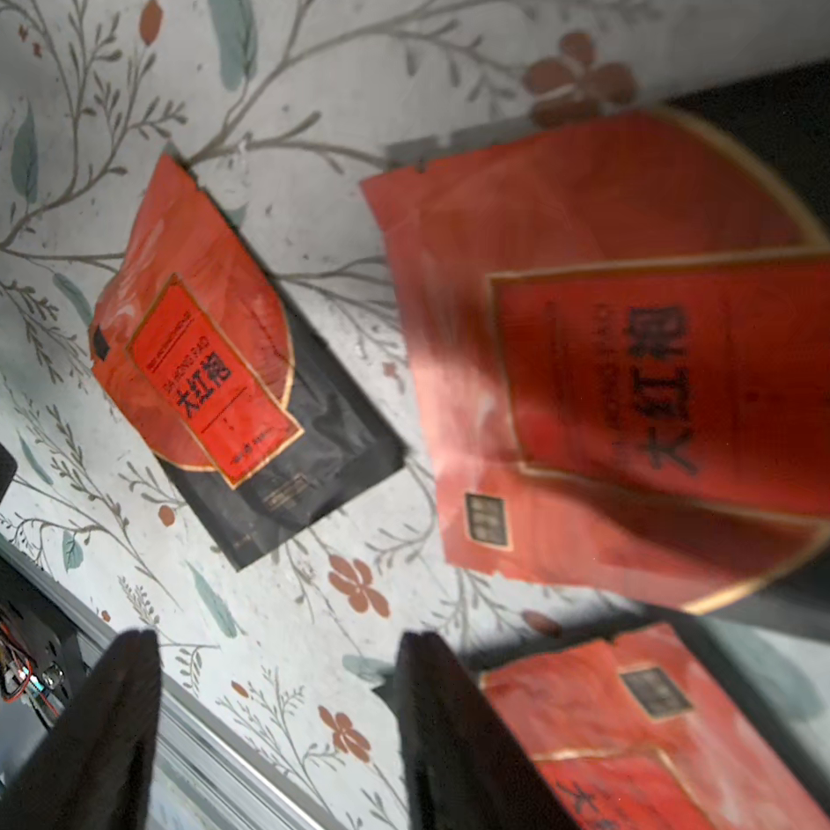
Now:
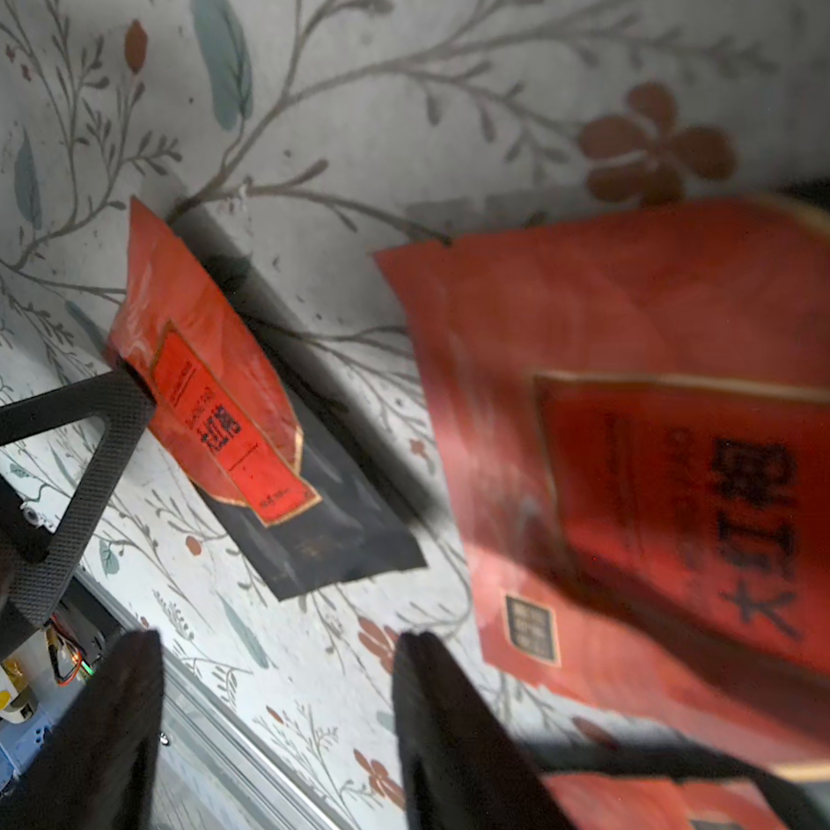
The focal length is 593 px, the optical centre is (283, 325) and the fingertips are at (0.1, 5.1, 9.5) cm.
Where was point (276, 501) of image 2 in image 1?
[254, 448]
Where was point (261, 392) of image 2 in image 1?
[259, 330]
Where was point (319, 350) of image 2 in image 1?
[304, 289]
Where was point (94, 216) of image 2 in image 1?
[93, 184]
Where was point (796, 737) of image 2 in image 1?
[699, 568]
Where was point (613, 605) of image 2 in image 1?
[555, 481]
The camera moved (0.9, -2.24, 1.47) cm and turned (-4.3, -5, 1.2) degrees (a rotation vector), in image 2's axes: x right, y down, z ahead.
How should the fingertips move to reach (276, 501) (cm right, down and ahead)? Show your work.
In image 1: (254, 448)
Lens distortion: small
Without the rotation = (254, 448) rotated by (4.3, 5, -1.2) degrees = (308, 402)
Disparity in y = 402 - 501 = -99 px
Pixels from centre = 402 - 325 = 77 px
Depth = (focal length * move down - pixels from centre * move ahead) / disparity = (593 * (-2.24) - 77 * 1.47) / (-99) = (-1328.32 - 113.19) / (-99) = -1441.51 / (-99) = 14.6 cm
Right of the camera ~ -0.2 cm
Down from the camera ~ 4.0 cm
From the fingertips = (right, down, depth) - fingertips = (-0.2, 4.0, 14.6) - (0.1, 5.1, 9.5) = (-0.3, -1.1, 5.1) cm
Would the fingertips close on that exact spot? no
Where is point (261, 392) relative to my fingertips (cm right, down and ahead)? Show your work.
In image 1: (259, 330)
Lens distortion: small
Without the rotation = (259, 330) rotated by (4.3, 5, -1.2) degrees = (310, 285)
Disparity in y = 285 - 392 = -107 px
Pixels from centre = 285 - 325 = -40 px
Depth = (focal length * move down - pixels from centre * move ahead) / disparity = (593 * (-2.24) - (-40) * 1.47) / (-107) = (-1328.32 - (-58.8)) / (-107) = -1269.52 / (-107) = 11.9 cm
Right of the camera = (x - centre x) * depth / focal length = (261 - 283) * 11.9 / 593 = -0.4 cm
Down from the camera = (y - centre y) * depth / focal length = (392 - 325) * 11.9 / 593 = 1.3 cm
From the fingertips = (right, down, depth) - fingertips = (-0.4, 1.3, 11.9) - (0.1, 5.1, 9.5) = (-0.5, -3.8, 2.4) cm
Would the fingertips close on that exact spot? no
